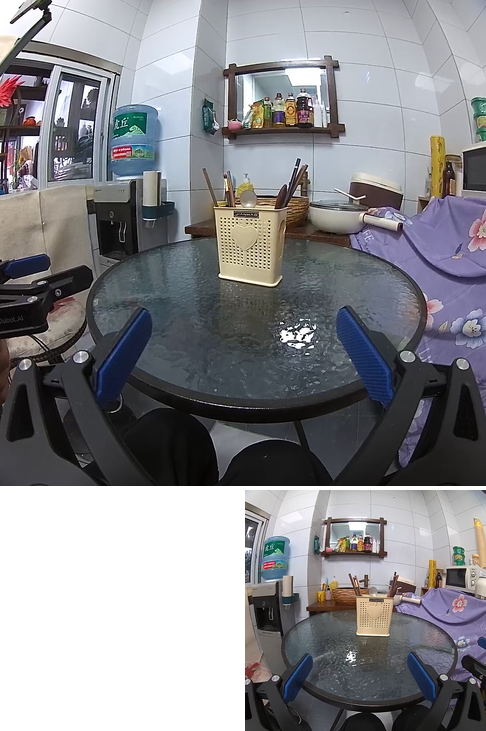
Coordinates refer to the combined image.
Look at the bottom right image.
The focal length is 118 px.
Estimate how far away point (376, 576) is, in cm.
135.3
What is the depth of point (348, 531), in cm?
116.9
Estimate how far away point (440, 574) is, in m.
1.041
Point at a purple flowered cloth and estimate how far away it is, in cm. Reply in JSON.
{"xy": [456, 609], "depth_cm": 71.0}
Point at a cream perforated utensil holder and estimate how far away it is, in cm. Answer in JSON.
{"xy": [373, 616], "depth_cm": 44.1}
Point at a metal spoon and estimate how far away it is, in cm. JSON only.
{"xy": [373, 591], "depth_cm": 44.7}
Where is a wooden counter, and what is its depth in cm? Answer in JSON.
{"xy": [322, 606], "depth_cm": 99.8}
